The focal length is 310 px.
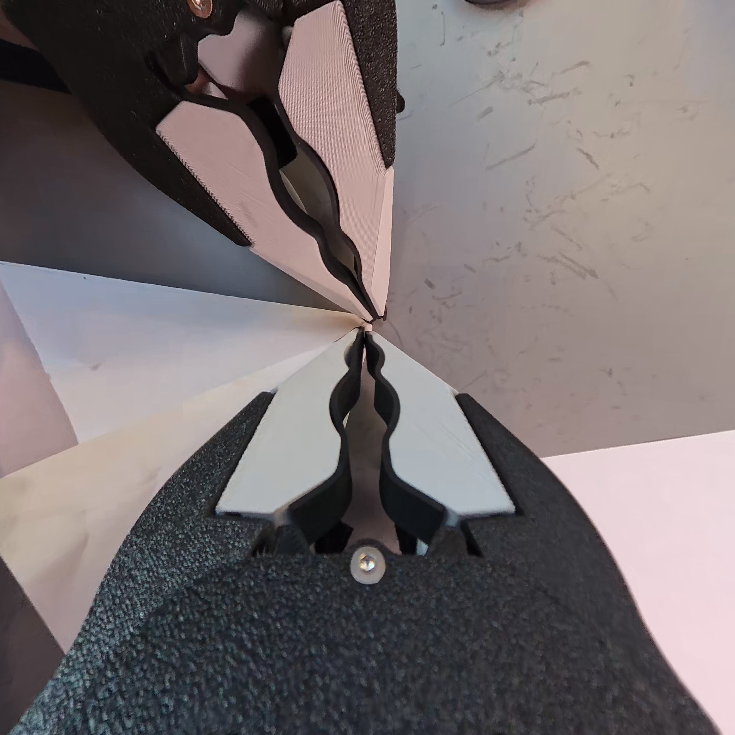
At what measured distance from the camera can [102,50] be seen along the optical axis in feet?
0.259

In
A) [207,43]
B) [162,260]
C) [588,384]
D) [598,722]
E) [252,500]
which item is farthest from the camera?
[162,260]

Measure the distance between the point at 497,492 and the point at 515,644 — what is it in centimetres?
2.8

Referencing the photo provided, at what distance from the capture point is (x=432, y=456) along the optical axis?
7.6cm

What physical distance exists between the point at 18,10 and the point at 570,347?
211 mm

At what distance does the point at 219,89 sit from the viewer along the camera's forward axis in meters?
0.105

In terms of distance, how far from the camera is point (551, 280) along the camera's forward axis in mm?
153

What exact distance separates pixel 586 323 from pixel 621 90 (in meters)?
0.125

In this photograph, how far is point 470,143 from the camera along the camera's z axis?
0.163 metres

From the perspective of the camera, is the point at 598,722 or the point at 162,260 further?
the point at 162,260

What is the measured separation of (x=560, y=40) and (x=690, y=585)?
0.274 m

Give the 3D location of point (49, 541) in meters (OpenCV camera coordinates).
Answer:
(-0.163, 0.089, 0.158)

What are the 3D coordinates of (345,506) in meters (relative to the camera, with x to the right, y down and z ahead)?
(-0.005, 0.034, 0.075)

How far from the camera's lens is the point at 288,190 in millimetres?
167

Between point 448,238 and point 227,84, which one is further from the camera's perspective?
point 448,238

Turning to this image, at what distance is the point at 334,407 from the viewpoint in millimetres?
92

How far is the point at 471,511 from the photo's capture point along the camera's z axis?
0.064 m

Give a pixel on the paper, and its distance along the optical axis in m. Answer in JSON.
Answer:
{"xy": [139, 338], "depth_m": 0.165}
